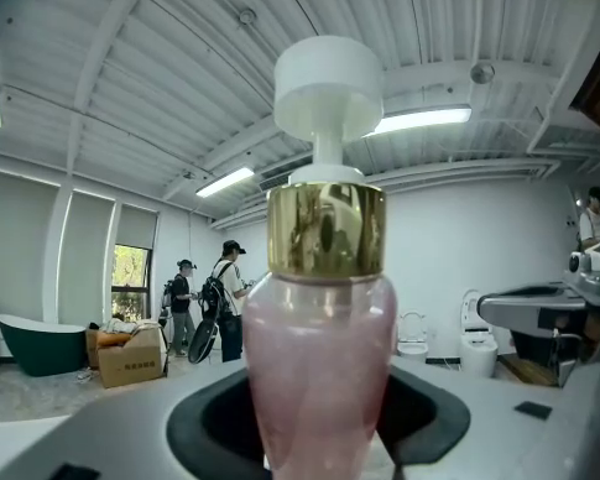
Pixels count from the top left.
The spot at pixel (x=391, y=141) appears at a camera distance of two hundred seven centimetres.
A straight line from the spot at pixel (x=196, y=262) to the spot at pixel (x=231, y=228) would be one hundred seven centimetres long.
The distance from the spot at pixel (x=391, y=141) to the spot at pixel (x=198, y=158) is two hundred fifty centimetres.
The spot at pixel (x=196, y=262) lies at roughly three hundred fifty-one centimetres from the camera.
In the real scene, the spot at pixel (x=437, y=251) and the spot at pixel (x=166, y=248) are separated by four hundred forty-one centimetres, point to point.
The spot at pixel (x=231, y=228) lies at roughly four hundred eight centimetres from the camera.
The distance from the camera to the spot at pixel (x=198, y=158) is two hundred thirty-five centimetres.
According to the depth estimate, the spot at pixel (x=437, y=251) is two hundred eleven centimetres from the camera.
